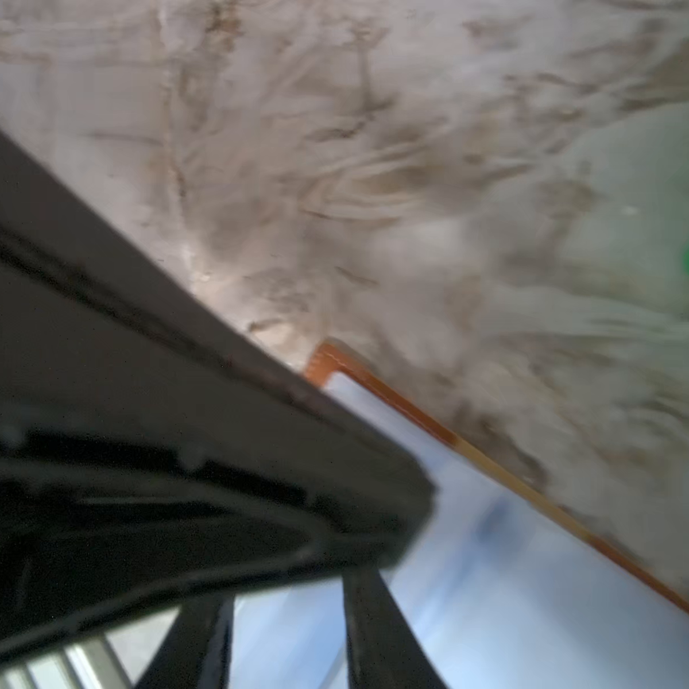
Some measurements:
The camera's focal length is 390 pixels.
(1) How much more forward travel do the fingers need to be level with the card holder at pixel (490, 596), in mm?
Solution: 16
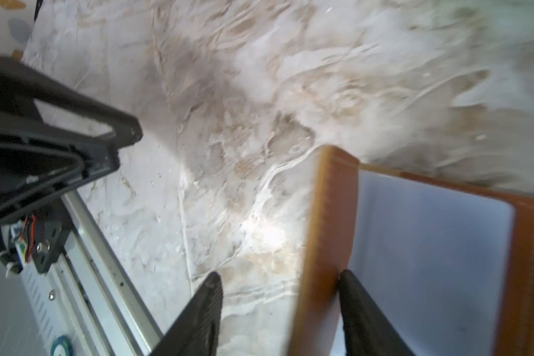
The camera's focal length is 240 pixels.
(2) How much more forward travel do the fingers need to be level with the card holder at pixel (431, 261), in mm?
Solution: 19
